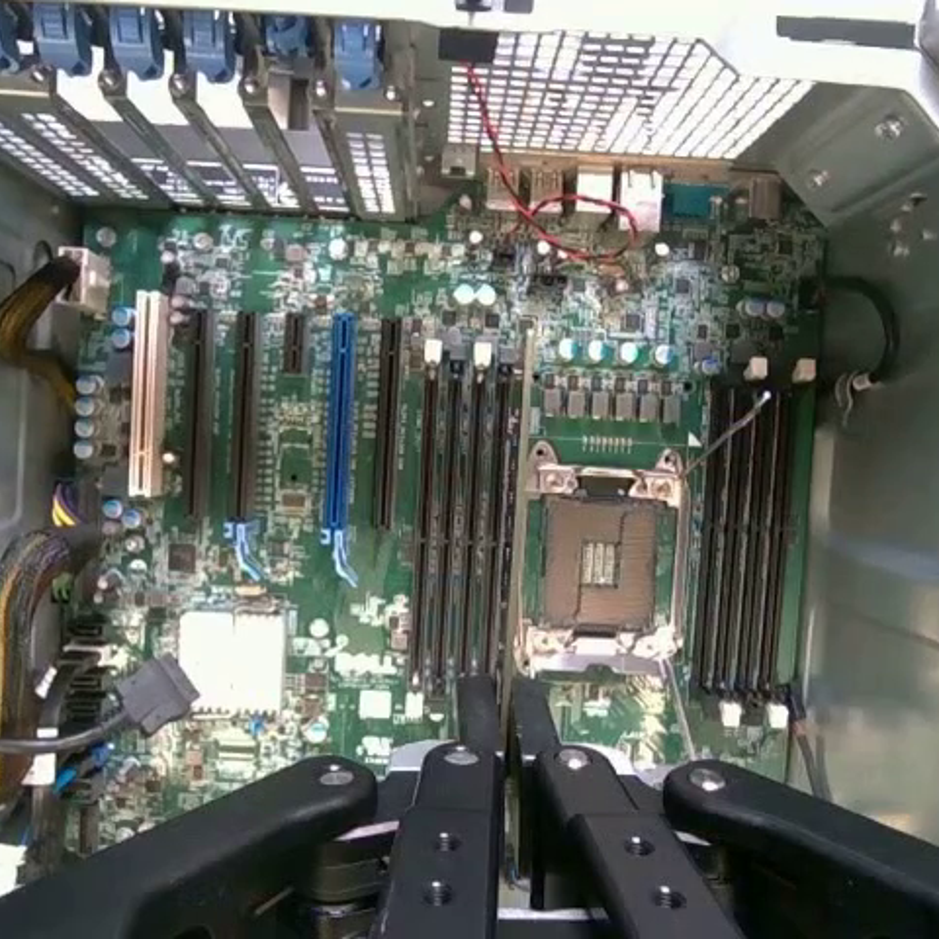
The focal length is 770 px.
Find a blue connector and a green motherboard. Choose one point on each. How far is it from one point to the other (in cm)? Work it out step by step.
Blue connector: pixel (343, 321), depth ≈ 32.5 cm
Green motherboard: pixel (403, 464), depth ≈ 33.5 cm
Difference in the image plane ≈ 6.5 cm
Depth difference = 33.5 − 32.5 = 1.0 cm
Straight-line distance = √(difference in the image plane² + depth difference²) = √(6.5² + 1.0²) = 6.6 cm
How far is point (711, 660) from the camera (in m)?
0.341
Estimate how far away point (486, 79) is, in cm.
23.7
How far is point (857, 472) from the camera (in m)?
0.306
